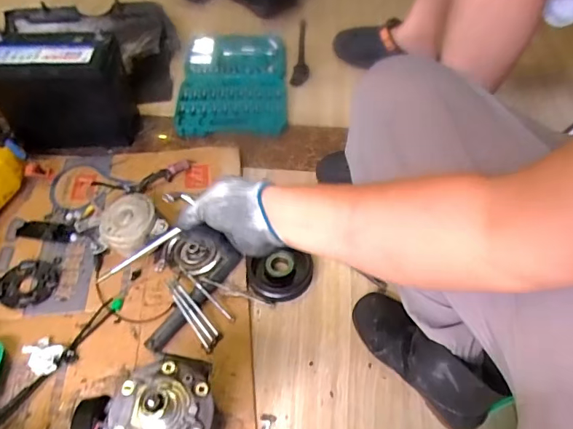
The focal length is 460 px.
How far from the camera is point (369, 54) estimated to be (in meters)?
1.19

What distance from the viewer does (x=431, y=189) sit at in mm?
401

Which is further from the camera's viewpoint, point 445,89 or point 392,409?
point 392,409

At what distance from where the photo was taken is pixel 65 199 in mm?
905

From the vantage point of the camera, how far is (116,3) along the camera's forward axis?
48.35 inches

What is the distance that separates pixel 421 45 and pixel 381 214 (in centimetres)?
95.0

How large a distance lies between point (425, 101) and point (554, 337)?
24.5cm

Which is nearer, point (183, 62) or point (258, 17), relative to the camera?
point (183, 62)

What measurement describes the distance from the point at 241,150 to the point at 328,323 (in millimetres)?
448

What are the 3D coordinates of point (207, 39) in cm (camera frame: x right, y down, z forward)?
(-20.7, -46.0, 121.6)

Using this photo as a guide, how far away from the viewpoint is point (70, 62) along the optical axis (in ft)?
2.84

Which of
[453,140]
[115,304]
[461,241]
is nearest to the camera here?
[461,241]

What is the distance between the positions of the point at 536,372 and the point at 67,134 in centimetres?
102.2

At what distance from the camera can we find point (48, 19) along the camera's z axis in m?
1.22

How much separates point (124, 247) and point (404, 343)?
0.49 metres

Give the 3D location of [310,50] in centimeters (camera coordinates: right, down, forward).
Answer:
(6.9, -46.4, 129.3)

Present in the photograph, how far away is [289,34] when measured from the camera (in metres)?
1.29

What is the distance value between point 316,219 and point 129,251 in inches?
18.23

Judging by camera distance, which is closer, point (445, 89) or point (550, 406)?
point (550, 406)

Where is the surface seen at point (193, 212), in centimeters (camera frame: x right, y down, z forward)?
(-10.4, -0.2, 51.8)

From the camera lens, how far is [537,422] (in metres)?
0.30

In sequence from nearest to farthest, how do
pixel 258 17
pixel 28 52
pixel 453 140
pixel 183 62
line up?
pixel 453 140, pixel 28 52, pixel 183 62, pixel 258 17

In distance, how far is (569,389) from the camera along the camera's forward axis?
12.13 inches
